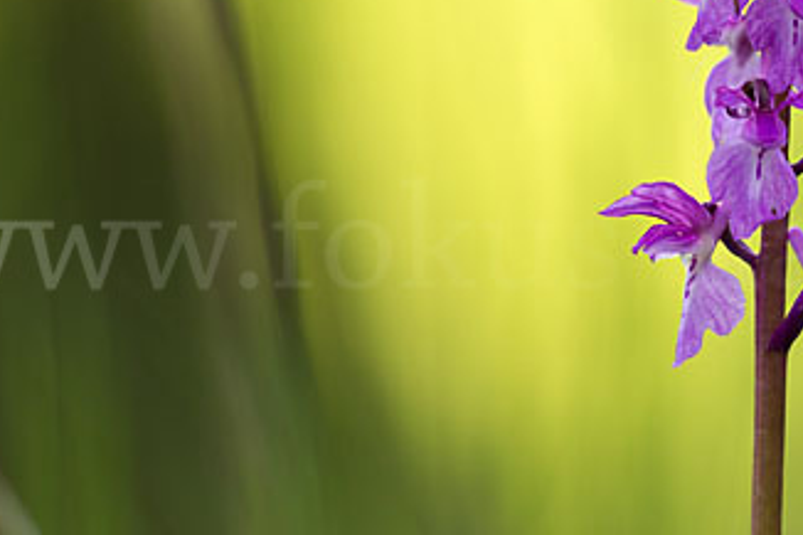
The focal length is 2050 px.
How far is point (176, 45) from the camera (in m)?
0.27
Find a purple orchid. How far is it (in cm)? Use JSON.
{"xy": [782, 1], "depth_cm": 21.3}
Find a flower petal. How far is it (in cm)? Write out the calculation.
Location: (708, 309)
Edge pixels: (678, 366), (725, 272)
Size in pixels = √((725 − 678)² + (366 − 272)²) = 105 px
Real size ≈ 1.1 cm
Depth = focal length × real size / size in pixels = 2050 × 1.1 / 105 = 21.5 cm
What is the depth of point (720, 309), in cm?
21.9
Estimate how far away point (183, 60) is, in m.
0.27
